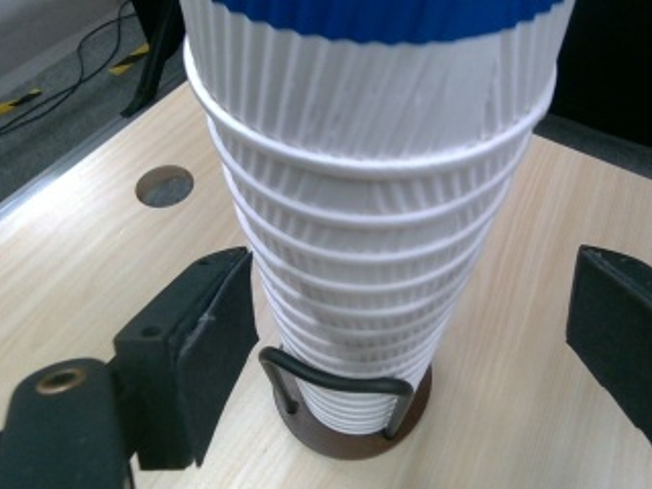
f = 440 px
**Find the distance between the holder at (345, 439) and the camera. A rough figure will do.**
It's roughly 11 inches from the lens.

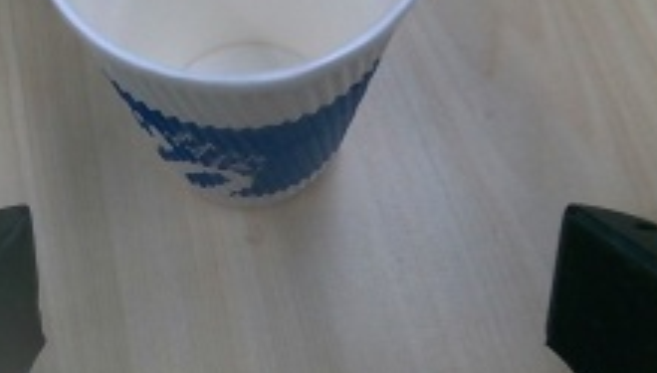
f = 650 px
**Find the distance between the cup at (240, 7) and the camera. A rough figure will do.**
It's roughly 8 inches from the lens.

